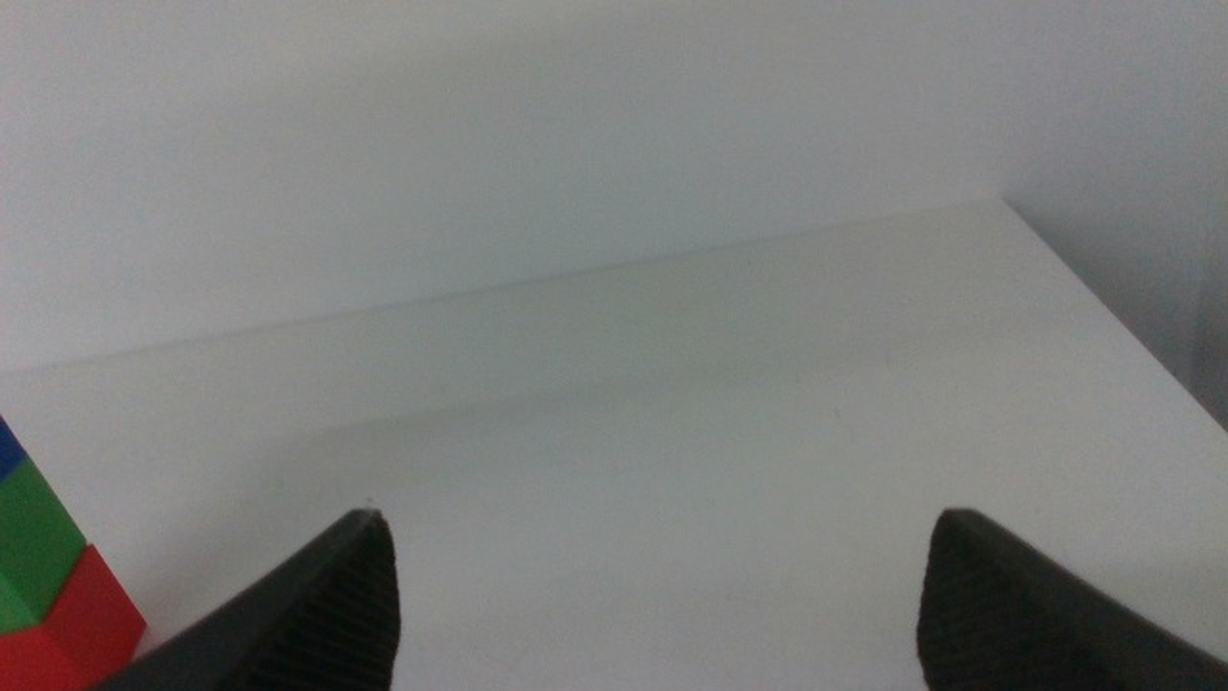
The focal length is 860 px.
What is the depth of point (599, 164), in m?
0.62
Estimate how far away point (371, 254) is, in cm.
65.7
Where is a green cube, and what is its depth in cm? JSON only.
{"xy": [41, 536], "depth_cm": 34.5}
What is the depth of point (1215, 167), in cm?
60.9
